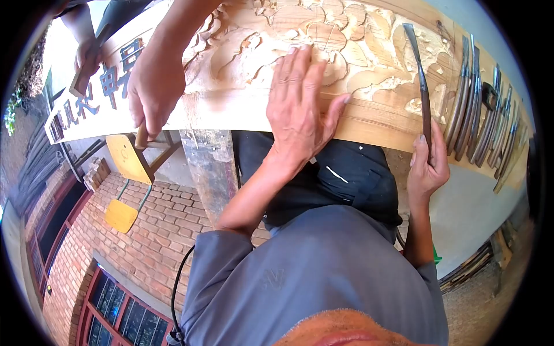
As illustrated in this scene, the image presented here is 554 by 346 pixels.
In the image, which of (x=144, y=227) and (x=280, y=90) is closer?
(x=280, y=90)

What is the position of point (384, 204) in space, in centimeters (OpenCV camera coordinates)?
(26.0, 6.1, 34.2)

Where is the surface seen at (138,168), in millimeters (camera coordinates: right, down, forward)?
(-769, -57, 822)

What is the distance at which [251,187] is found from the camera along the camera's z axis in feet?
1.074

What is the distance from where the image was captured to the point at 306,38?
19.1 cm

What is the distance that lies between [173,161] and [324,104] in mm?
1410

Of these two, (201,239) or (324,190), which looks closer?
(201,239)

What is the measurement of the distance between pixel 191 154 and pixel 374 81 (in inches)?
17.52

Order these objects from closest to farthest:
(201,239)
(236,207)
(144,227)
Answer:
1. (201,239)
2. (236,207)
3. (144,227)

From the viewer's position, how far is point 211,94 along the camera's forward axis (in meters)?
0.286

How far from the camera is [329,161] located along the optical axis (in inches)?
14.31

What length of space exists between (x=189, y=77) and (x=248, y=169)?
10.35 inches

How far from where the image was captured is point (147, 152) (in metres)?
1.285

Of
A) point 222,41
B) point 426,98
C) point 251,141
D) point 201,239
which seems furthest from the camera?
point 251,141

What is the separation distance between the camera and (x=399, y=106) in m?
0.216

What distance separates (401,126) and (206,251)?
40.8 centimetres

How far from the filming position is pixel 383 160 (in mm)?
327

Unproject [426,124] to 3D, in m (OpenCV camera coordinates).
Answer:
(0.242, -0.084, 0.185)

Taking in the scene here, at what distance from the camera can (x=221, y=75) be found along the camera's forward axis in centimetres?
26.0

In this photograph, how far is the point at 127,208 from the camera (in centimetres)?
78.8

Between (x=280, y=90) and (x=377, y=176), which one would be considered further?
(x=377, y=176)

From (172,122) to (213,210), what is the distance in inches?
13.63

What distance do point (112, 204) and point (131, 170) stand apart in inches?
10.83
